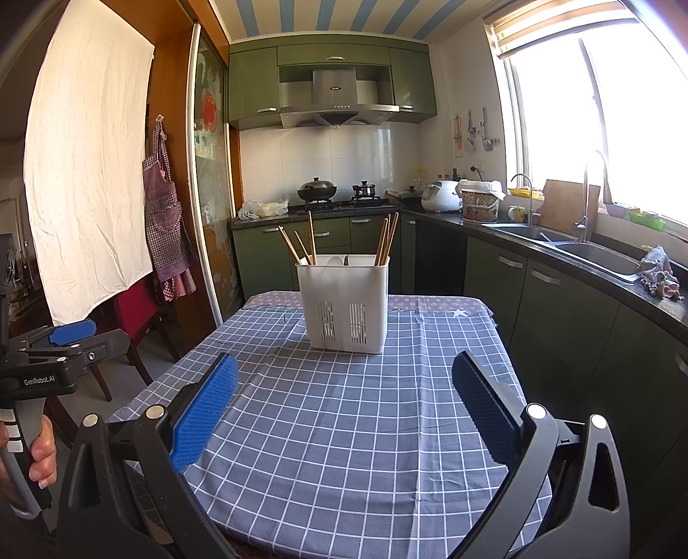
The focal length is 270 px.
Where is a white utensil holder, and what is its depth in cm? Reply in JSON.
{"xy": [345, 299], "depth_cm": 41.1}
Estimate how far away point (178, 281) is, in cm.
130.6
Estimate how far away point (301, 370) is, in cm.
41.0
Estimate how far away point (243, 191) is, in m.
2.20
